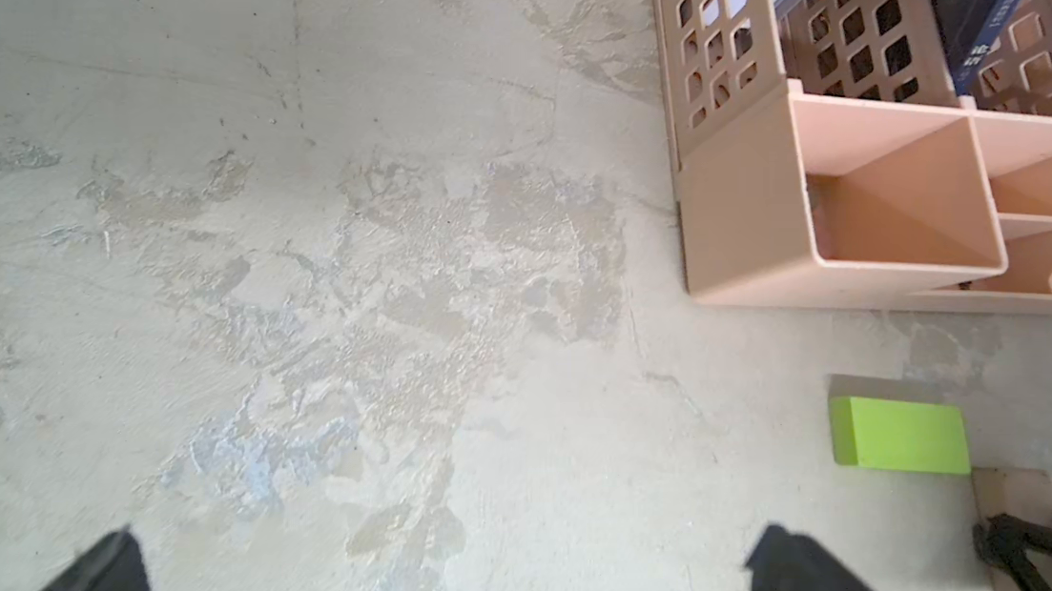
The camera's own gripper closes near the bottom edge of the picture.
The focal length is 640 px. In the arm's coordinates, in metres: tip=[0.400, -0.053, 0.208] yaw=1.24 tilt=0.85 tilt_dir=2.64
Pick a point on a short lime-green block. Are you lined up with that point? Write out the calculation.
Short lime-green block: pixel (886, 432)
Spot straight below the gripper: (386, 505)
Gap right in the picture ≈ 0.229 m
Gap up in the picture ≈ 0.028 m
Picture right, in the arm's axes = (cos(yaw), sin(yaw)) = (cos(1.24), sin(1.24)) = (0.325, 0.946)
Picture up, in the arm's axes = (-sin(yaw), cos(yaw)) = (-0.946, 0.325)
Move = gap right · picture right + gap up · picture up = 0.229 · (0.325, 0.946) + 0.028 · (-0.946, 0.325) = (0.048, 0.226) m
New position = tip + move = (0.400, -0.053) + (0.048, 0.226) = (0.448, 0.173) m
Distance to move = √(0.048² + 0.226²) = 0.231 m
Lined up (within 0.02 m)? 0.231 ≥ 0.02, so no
